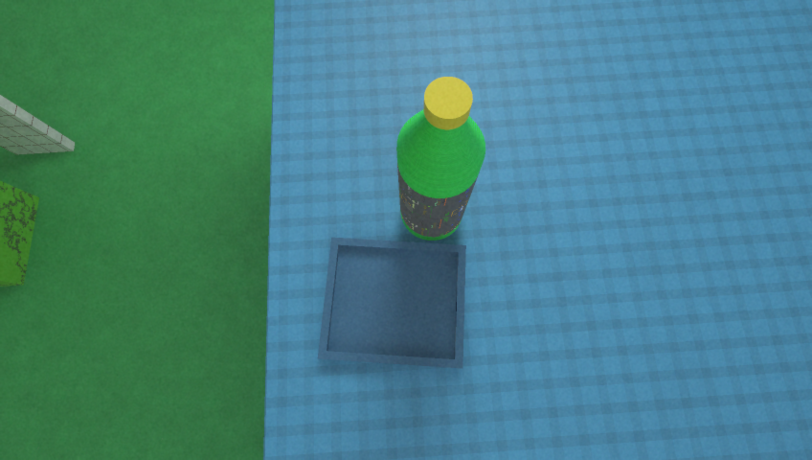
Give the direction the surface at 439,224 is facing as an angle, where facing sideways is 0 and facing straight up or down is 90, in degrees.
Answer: 0°
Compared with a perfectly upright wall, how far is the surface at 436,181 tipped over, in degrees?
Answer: 26°
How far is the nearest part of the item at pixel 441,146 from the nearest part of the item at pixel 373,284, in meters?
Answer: 0.006 meters
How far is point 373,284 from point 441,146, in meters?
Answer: 0.202 meters
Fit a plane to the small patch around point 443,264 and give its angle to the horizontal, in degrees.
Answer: 0°
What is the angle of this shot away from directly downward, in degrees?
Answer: 16°
